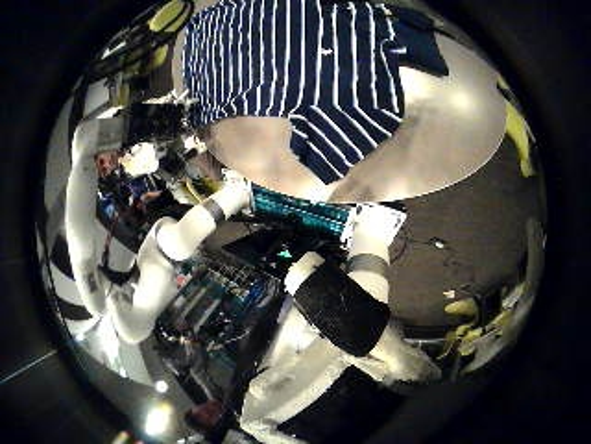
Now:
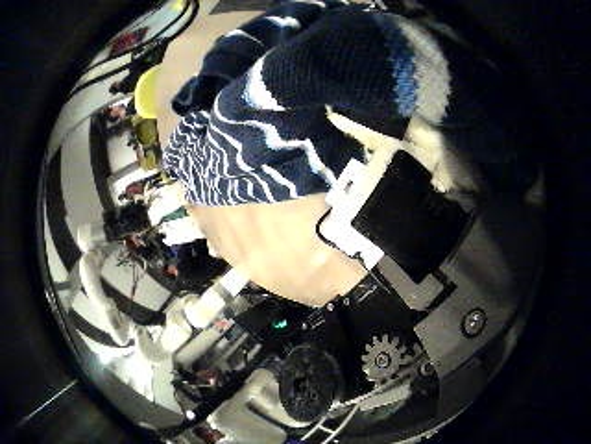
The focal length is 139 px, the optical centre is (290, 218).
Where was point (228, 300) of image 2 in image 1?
[219, 223]
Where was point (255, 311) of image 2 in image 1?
[250, 240]
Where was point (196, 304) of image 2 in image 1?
[178, 224]
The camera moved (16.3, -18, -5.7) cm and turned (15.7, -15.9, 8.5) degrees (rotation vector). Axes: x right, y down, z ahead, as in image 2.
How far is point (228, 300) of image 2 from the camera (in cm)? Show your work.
Same point in image 1: (219, 223)
Lens distortion: too large to triangulate
Estimated depth: about 48.2 cm
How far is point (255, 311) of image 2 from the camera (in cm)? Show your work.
Same point in image 1: (250, 240)
Lens distortion: too large to triangulate
Estimated depth: about 52.4 cm
